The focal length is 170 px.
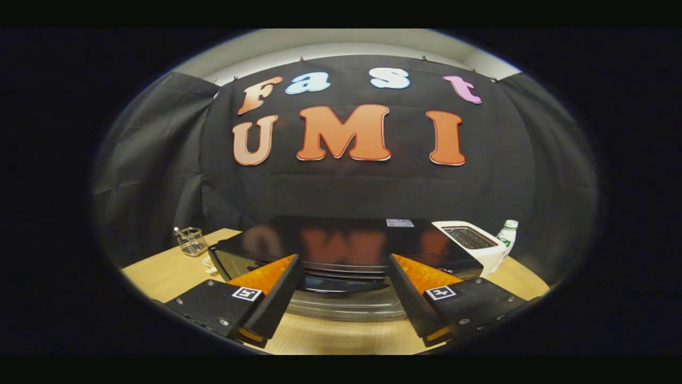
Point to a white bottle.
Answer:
[507,237]

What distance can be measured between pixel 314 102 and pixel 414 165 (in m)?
0.467

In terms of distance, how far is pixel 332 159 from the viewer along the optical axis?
60.6cm

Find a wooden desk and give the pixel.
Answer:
[160, 274]

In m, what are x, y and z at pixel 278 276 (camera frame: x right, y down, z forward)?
(-0.049, 0.067, 0.104)

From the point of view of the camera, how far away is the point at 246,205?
0.728 m

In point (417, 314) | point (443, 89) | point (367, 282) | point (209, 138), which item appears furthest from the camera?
point (209, 138)

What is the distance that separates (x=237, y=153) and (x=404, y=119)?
742 millimetres

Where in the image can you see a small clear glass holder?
(190, 241)

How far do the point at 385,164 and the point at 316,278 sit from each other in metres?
0.499

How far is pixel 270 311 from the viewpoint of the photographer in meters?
0.066

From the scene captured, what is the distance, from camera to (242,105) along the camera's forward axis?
61.6 centimetres

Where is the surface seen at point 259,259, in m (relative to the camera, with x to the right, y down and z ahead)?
(-0.110, 0.093, 0.183)

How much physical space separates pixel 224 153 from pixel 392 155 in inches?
30.96

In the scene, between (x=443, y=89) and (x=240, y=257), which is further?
(x=443, y=89)

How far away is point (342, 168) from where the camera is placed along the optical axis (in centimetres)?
60.6

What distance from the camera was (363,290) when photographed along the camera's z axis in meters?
0.153

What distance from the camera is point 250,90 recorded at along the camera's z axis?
1.920 ft

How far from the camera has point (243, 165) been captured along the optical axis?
68.4cm

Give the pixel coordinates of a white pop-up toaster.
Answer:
[471,241]

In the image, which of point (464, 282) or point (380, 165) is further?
point (380, 165)
